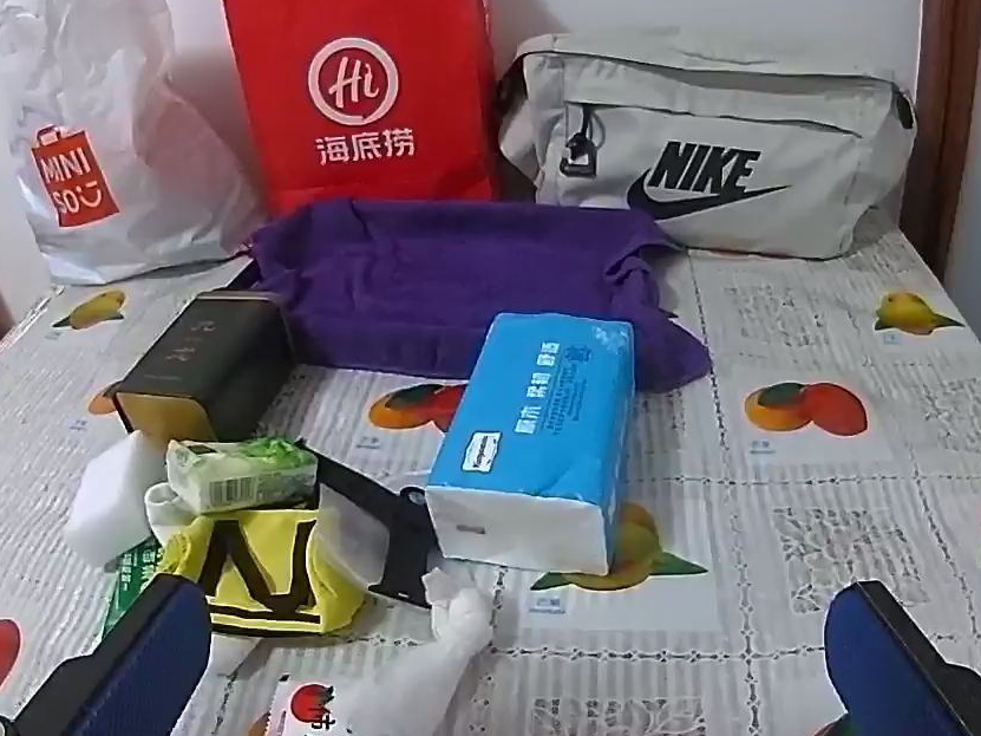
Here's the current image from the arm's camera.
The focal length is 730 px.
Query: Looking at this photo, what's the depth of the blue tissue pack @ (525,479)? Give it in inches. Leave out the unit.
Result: 13.5
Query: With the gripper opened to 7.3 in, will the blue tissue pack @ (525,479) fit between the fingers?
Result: Yes
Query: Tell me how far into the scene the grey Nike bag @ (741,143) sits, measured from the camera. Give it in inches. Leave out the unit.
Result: 22.7
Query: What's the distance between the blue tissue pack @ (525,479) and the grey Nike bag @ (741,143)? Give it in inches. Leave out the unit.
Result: 15.3
